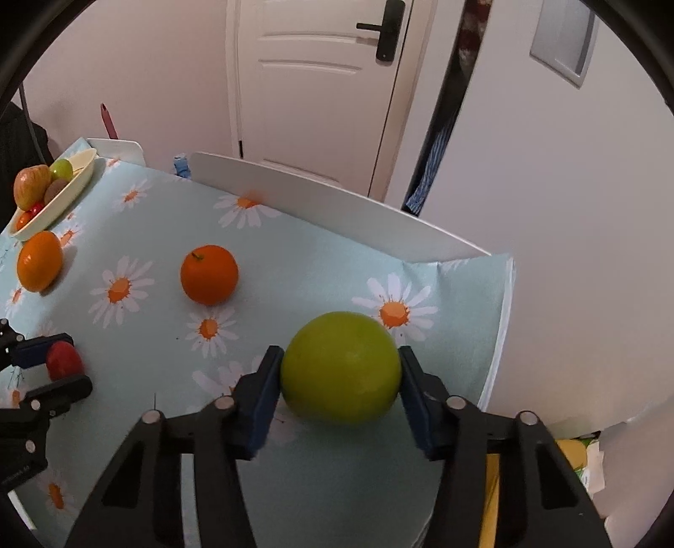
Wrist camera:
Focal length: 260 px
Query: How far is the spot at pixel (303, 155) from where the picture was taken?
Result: I'd say 1.114 m.
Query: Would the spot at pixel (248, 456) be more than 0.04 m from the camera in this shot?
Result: Yes
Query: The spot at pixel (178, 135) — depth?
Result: Close to 0.840 m.
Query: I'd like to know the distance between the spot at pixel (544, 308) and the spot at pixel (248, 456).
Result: 0.321 m or so.
